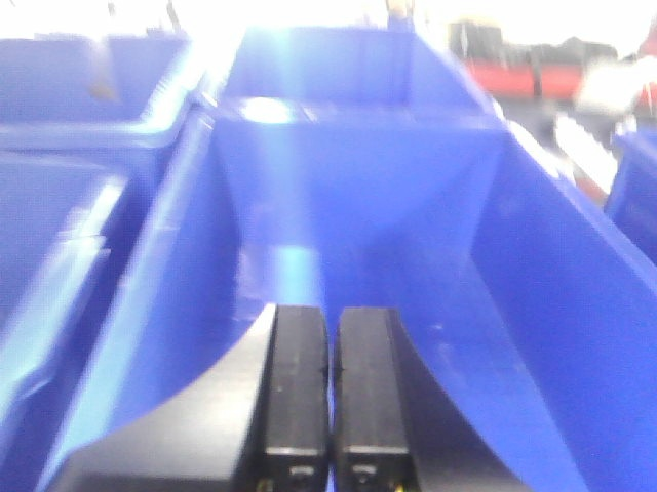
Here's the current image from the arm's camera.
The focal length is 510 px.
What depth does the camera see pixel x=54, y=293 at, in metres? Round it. Roughly 0.29 m.
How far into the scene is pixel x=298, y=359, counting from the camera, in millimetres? Roughly 99 mm.
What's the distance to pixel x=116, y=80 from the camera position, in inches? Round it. Roughly 28 in.
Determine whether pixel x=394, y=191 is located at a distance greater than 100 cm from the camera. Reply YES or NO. NO.
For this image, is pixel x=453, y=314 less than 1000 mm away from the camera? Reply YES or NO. YES.
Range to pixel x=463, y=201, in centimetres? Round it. Roughly 59 cm.
